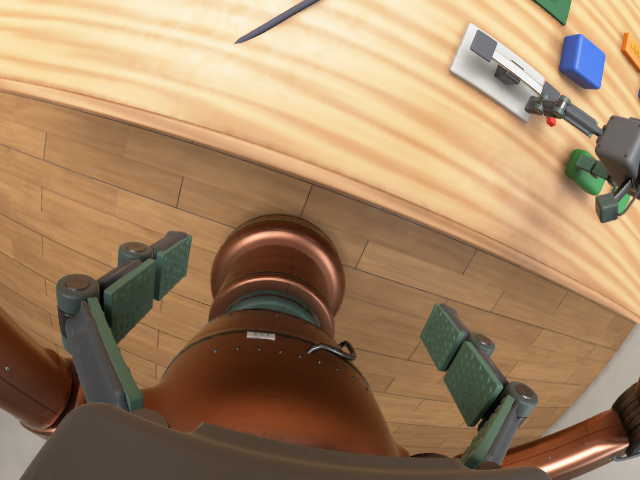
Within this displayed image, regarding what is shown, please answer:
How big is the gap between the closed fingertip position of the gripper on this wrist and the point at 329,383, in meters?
0.27

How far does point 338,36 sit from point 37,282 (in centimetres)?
205.1

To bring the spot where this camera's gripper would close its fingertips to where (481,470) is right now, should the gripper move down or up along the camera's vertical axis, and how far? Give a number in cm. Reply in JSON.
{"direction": "down", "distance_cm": 1.7}

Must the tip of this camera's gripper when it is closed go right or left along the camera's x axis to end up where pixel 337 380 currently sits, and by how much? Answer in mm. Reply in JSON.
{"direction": "right", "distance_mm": 28}

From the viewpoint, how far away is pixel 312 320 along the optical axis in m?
0.82

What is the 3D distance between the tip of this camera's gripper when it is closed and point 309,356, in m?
0.31

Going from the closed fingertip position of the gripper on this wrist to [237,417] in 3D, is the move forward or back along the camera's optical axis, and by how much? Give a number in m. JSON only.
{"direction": "forward", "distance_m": 0.116}

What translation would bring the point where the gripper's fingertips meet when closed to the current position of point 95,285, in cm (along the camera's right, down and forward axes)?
(-7.0, -1.3, -8.2)

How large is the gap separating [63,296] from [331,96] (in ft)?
1.32

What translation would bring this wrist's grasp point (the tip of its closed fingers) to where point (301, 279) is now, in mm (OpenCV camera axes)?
(-47, 81, 700)

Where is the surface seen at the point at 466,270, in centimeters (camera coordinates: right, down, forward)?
(68.5, 14.3, 137.6)

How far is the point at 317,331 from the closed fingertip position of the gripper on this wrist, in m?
0.47

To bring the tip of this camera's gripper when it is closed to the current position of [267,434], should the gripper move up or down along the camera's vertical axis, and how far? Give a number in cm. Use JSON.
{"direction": "down", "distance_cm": 16.7}

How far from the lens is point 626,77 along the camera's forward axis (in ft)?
1.19

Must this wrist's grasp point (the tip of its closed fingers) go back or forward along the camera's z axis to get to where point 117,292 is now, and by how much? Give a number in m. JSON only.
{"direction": "back", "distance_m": 0.077}

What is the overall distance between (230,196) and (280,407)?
1.02 metres

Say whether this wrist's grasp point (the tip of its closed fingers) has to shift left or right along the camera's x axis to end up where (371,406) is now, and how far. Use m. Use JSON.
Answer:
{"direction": "right", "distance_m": 0.076}

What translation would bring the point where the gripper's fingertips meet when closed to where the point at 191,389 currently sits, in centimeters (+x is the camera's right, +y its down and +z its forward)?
(-14.8, 14.9, 15.9)

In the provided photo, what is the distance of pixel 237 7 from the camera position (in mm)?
346

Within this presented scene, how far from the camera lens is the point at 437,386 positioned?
169.0 cm
